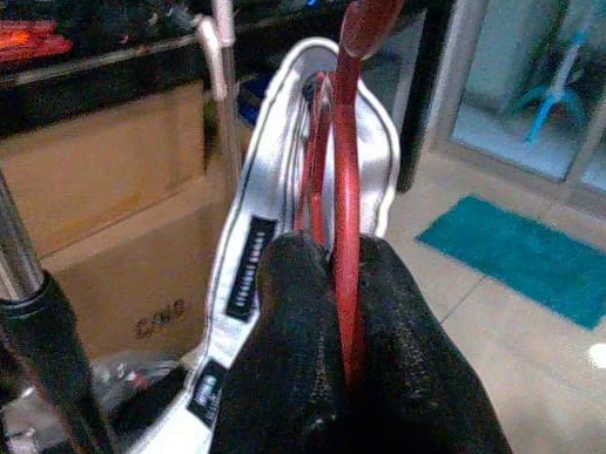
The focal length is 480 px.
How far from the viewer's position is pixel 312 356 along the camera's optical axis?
0.061m

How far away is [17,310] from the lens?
20.8 cm

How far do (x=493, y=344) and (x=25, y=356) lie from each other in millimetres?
1042

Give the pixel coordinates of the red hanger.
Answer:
(350, 184)

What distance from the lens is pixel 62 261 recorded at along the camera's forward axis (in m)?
0.721

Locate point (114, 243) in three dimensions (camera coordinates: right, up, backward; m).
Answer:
(-0.303, -0.026, -0.759)

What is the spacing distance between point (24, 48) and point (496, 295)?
1.090m

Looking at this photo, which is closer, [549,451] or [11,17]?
[11,17]

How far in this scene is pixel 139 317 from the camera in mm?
856

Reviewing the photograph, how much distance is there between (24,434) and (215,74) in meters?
0.653

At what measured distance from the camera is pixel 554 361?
3.409 ft

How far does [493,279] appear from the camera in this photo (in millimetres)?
1217

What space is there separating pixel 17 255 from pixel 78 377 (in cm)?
8.0

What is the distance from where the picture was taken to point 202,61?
2.395 ft

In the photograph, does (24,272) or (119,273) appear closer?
(24,272)

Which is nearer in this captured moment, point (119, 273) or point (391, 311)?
point (391, 311)

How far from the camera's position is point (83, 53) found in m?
0.612

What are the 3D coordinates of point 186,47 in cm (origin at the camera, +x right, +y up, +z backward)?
(-17.3, 26.6, -69.8)
